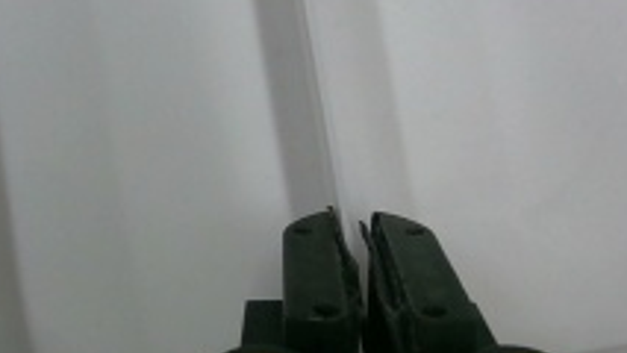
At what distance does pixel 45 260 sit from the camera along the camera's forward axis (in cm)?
18.2

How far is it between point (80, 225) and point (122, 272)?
1.8 centimetres

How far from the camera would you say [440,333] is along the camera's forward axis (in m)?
0.08

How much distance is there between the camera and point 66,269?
0.18 m

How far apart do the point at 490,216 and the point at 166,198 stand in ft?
0.30

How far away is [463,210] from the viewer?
18.4 cm

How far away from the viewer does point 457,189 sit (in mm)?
185

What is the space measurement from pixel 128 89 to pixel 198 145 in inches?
1.05

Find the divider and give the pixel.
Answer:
(295, 51)

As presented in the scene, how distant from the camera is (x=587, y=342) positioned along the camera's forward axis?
0.585 feet

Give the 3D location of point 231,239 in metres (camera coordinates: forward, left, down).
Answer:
(0.181, 0.024, 0.018)

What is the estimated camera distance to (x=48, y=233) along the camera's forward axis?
0.599 ft

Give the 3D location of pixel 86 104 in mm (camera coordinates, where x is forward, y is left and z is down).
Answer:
(187, 66, -21)

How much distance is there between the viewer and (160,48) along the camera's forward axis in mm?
189

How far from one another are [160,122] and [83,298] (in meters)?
0.06
